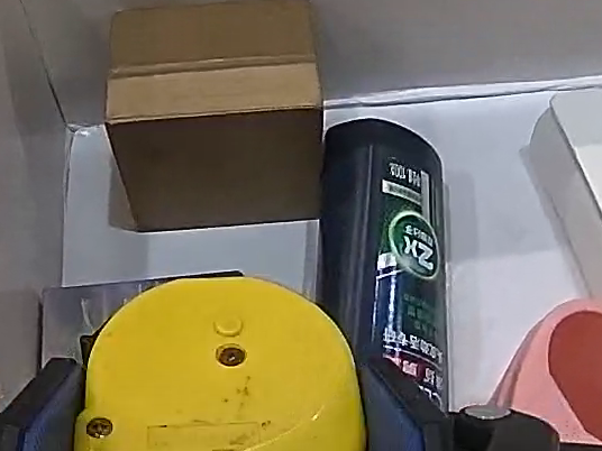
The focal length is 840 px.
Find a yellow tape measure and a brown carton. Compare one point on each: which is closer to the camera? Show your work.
Yellow tape measure: pixel (222, 403), depth ≈ 13.6 cm
Brown carton: pixel (216, 130), depth ≈ 22.0 cm
Comparison: 13.6 < 22.0
Closer to the camera: yellow tape measure
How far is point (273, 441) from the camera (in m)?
0.13
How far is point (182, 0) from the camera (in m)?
0.24
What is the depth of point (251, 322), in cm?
14.7
